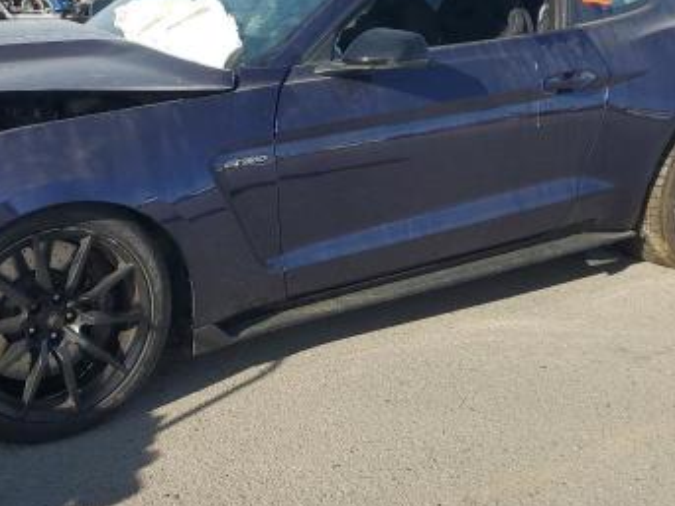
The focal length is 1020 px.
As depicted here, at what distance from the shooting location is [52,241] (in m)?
3.14

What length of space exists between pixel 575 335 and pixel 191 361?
1.58m

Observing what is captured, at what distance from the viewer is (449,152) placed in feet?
12.9

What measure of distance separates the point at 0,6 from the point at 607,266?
31.5ft

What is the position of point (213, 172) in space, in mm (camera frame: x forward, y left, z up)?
(3365, 411, 267)

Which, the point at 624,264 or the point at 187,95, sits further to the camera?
the point at 624,264

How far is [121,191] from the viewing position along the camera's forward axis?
3.18m

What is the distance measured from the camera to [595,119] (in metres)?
4.36

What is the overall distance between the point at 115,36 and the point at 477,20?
1500 millimetres

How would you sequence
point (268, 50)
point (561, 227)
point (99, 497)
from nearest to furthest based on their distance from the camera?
point (99, 497)
point (268, 50)
point (561, 227)

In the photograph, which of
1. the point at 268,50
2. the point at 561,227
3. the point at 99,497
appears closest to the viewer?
the point at 99,497

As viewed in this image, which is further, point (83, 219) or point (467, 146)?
point (467, 146)

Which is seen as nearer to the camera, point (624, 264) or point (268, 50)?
point (268, 50)

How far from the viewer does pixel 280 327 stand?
3660 mm

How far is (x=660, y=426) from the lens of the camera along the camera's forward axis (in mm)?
3633

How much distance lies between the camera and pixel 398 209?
3852 millimetres

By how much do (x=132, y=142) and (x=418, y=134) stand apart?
1.12m

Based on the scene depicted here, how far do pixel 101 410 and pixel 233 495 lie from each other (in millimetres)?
575

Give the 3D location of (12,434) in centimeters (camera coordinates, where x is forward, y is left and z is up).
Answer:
(320, 103, -58)

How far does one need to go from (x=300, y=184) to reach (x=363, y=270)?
0.46 meters

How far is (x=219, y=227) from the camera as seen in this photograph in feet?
11.2

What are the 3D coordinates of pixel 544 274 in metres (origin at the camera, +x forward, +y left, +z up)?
(4.98, -0.97, -0.10)

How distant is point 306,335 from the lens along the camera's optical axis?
417 centimetres
